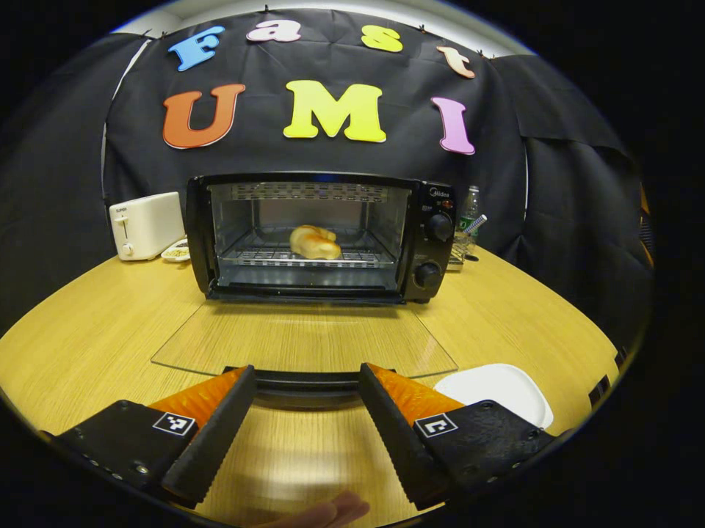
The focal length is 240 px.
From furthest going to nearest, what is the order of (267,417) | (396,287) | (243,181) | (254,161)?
1. (254,161)
2. (396,287)
3. (243,181)
4. (267,417)

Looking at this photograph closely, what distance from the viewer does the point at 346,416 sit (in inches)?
5.71

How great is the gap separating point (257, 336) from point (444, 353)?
0.20m

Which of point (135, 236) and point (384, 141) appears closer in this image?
point (135, 236)

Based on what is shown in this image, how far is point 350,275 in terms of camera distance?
0.987 ft

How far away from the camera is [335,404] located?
142 mm

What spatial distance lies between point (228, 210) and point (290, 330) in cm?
19.7

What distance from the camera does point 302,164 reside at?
62.0 centimetres

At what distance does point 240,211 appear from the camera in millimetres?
330

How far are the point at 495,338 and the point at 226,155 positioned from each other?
78.6 cm

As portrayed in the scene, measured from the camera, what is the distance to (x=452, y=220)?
0.25 metres

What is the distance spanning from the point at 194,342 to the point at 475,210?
2.137 ft

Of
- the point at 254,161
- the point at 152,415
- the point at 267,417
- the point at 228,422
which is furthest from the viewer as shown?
the point at 254,161

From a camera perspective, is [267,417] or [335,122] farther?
[335,122]

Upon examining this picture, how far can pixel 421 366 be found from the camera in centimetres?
20.5

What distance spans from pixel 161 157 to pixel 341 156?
23.01 inches

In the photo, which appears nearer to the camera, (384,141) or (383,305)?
(383,305)

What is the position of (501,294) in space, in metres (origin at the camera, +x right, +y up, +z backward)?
(0.280, -0.060, -0.368)

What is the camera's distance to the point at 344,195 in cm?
25.5

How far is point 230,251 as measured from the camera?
0.28 meters

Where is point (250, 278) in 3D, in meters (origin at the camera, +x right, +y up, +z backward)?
(-0.128, -0.020, -0.275)

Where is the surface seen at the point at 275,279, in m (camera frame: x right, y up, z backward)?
(-0.096, -0.022, -0.281)

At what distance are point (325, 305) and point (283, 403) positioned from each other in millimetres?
173
